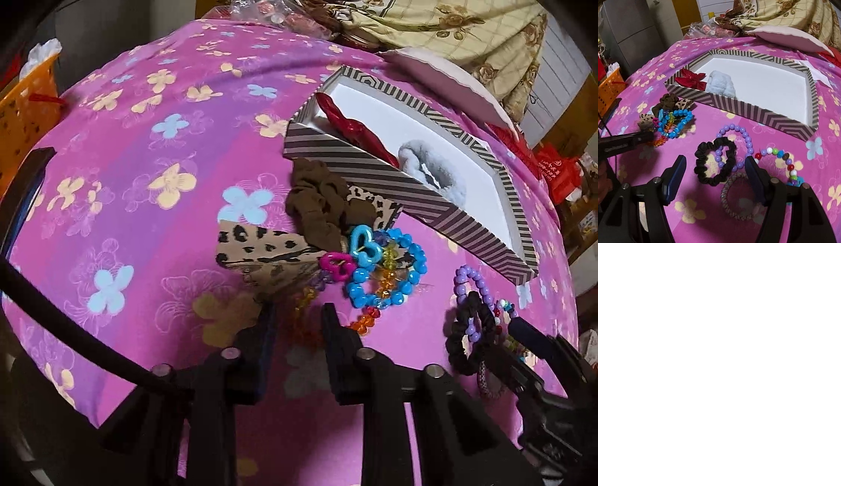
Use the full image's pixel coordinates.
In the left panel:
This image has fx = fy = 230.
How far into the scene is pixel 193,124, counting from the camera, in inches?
About 7.3 inches.
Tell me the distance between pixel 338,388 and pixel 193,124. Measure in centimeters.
About 23.9 centimeters, straight-line.
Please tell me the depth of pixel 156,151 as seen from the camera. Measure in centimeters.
It's 16.3 centimeters away.
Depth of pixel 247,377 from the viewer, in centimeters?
It's 6.9 centimeters away.
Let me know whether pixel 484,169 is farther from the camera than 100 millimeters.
yes
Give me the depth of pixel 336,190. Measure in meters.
0.152 meters or so.
